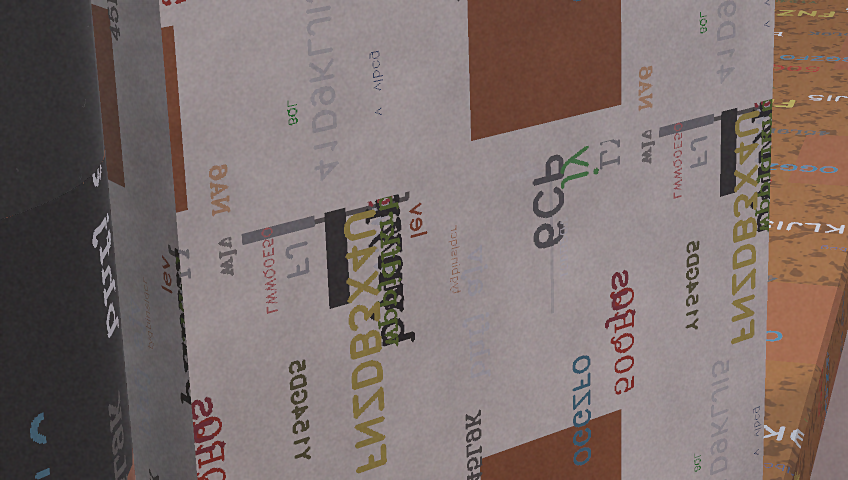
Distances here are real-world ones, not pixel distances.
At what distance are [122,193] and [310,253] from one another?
39 millimetres

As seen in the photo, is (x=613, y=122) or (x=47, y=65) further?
(x=613, y=122)

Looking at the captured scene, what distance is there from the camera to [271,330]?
1.277ft

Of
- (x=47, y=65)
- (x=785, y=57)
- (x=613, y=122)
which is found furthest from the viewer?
(x=785, y=57)

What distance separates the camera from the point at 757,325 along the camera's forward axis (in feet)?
1.558

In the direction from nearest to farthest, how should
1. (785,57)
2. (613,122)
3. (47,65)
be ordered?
(47,65), (613,122), (785,57)

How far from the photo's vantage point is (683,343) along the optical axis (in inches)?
18.15

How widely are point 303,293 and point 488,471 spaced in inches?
2.77

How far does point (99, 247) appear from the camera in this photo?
1.119 ft

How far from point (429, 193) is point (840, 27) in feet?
2.347

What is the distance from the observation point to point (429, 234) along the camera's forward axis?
16.02 inches

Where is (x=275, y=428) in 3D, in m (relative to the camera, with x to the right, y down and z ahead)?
(-0.030, 0.038, 0.396)

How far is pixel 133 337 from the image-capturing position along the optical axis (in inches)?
15.65

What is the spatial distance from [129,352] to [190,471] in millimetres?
29

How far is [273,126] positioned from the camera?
14.86 inches

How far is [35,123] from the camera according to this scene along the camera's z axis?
31.8 cm

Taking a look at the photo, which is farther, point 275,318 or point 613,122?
point 613,122

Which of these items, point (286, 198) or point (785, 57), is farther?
point (785, 57)

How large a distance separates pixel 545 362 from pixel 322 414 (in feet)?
0.194

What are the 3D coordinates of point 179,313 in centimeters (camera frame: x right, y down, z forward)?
(-4.7, 1.4, 37.8)

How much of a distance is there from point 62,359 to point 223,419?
0.062 meters

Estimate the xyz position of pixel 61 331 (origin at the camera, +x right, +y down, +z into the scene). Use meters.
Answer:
(-0.061, 0.015, 0.331)

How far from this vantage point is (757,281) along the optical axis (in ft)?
1.545
